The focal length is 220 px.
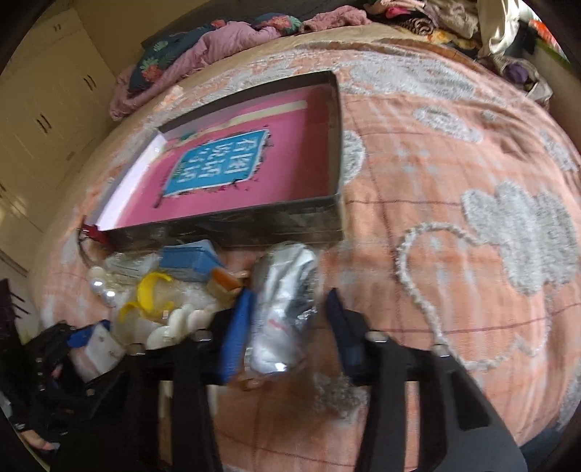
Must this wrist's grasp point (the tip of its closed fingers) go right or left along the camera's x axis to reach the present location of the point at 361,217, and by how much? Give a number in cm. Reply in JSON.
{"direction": "right", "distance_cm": 4.5}

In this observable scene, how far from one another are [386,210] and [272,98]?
0.23 m

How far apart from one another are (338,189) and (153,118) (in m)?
0.71

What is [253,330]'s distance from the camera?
101 millimetres

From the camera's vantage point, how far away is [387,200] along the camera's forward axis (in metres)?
0.13

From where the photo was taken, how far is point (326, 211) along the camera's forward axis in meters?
0.11

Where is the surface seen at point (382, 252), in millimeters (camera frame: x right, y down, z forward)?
(54, 8, 120)

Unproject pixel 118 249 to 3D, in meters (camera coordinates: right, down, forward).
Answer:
(-0.183, 0.012, 0.189)

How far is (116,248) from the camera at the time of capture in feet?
0.61

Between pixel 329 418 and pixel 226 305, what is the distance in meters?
0.09

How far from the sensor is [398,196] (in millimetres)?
134

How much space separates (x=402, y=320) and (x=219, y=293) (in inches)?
4.38

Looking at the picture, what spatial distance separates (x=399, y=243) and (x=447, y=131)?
0.14 meters

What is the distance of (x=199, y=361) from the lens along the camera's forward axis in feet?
0.21

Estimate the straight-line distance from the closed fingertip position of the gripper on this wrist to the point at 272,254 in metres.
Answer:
0.03

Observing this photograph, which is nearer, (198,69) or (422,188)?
(422,188)

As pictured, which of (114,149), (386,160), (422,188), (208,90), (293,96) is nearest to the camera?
(422,188)

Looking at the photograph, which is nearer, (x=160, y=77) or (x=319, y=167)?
(x=319, y=167)

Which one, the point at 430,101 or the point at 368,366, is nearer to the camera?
the point at 368,366

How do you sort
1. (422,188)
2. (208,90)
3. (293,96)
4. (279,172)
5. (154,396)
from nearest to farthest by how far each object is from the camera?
(154,396) → (422,188) → (279,172) → (293,96) → (208,90)

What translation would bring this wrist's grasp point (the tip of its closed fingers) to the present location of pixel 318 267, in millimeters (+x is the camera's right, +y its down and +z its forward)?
(17, -19, 4)

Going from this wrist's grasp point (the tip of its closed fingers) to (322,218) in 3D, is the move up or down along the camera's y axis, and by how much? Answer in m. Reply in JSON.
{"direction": "up", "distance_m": 0.047}

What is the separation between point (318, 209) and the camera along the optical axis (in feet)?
0.35

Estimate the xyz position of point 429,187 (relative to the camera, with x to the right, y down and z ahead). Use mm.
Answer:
(97, -35, 129)

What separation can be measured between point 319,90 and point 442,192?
20.3 cm

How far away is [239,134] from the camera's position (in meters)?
0.24

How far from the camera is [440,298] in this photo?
0.312ft
